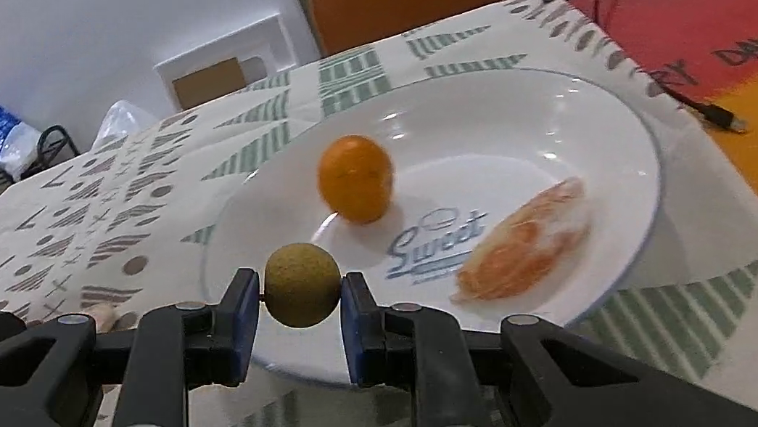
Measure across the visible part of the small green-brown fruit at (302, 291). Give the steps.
True span ≈ 2.1 cm
Endpoints: (302, 243), (302, 328)
Span in pixels = 328 - 243 = 85 px
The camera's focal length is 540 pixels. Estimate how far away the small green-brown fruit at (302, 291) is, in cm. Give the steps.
Distance = focal length · true span / span in pixels = 540 · 2.1 / 85 = 13.3 cm
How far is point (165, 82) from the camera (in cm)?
178.7
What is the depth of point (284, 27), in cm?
170.9
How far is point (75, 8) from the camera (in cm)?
171.6
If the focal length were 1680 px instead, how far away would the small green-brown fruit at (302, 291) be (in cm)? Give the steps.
Distance = focal length · true span / span in pixels = 1680 · 2.1 / 85 = 41.5 cm
